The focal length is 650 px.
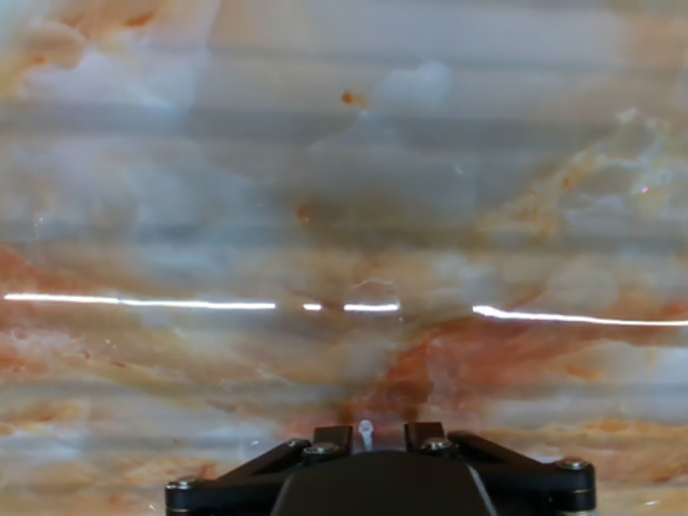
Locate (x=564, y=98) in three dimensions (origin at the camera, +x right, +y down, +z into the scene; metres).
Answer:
(0.059, -0.043, 0.172)

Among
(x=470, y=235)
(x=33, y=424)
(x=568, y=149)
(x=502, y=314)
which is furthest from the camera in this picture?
(x=33, y=424)

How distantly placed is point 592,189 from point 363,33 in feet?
0.279

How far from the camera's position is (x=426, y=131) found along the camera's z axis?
179 mm

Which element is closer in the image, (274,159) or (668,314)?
(274,159)

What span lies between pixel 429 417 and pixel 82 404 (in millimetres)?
142

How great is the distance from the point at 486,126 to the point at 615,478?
22.3 centimetres

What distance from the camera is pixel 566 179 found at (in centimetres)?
19.1

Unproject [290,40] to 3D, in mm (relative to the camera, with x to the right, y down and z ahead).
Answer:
(-13, -54, 162)

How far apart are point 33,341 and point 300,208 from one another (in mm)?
115

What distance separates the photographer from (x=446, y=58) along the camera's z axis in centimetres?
16.5

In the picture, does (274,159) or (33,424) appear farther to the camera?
(33,424)

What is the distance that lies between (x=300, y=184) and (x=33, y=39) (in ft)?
0.246

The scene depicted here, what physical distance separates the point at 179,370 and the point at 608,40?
0.612 feet

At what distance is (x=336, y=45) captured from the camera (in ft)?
0.535

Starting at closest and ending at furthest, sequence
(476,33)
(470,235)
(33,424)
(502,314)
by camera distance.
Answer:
(476,33)
(470,235)
(502,314)
(33,424)

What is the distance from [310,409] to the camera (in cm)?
27.1

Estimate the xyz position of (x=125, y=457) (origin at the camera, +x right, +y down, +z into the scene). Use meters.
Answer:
(-0.097, 0.089, 0.295)

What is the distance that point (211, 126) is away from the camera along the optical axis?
0.179 meters

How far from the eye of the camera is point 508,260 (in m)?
0.213

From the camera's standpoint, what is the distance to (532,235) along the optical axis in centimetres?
20.6

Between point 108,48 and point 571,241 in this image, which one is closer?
point 108,48

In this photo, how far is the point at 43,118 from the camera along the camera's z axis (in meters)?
0.178
